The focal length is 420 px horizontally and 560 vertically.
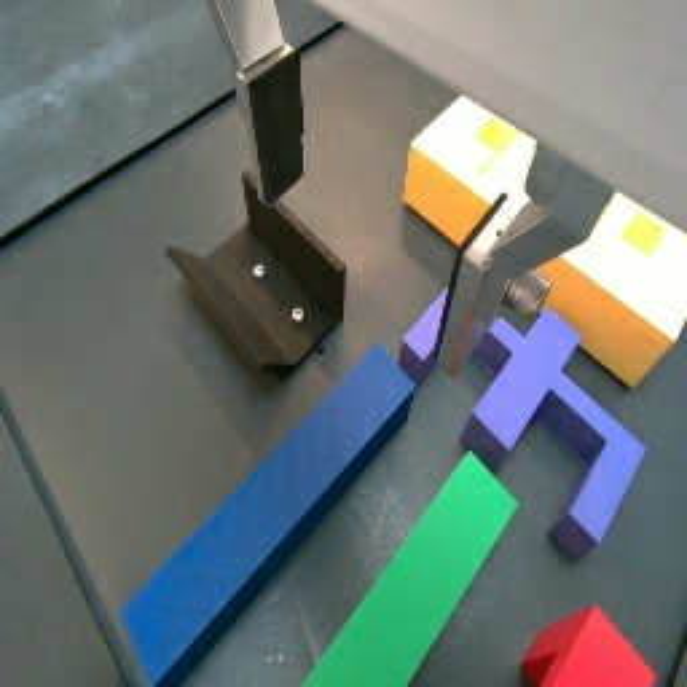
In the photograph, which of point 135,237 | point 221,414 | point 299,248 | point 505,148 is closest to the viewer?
point 221,414

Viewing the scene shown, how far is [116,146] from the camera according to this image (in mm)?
433

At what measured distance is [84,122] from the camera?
0.42 m

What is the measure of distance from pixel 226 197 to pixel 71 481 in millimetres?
238

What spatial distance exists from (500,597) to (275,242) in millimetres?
268

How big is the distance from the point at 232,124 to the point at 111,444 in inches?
11.74

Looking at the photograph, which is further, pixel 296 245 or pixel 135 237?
pixel 135 237

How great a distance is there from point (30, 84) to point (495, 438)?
18.72 inches

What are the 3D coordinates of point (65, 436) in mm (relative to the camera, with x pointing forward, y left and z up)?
(311, 202, -52)

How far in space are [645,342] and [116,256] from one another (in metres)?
0.44

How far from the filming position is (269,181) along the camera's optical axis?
0.489 ft

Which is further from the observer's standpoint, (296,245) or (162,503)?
(296,245)

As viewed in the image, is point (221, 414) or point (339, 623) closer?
point (339, 623)

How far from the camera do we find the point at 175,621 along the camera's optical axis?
0.22 m

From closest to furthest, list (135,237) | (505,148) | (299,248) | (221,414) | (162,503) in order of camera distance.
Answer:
(162,503)
(221,414)
(299,248)
(505,148)
(135,237)

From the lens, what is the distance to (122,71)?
0.43 meters

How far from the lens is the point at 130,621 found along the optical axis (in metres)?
0.22

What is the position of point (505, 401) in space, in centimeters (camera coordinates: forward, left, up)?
(29.0, -11.8, -3.0)

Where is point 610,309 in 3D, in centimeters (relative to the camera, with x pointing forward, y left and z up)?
(30.7, -20.3, 1.8)

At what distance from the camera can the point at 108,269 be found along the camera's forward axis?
382mm

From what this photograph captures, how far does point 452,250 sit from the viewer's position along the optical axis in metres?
0.39

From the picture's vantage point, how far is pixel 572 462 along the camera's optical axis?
30.3cm

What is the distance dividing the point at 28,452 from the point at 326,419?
0.735ft
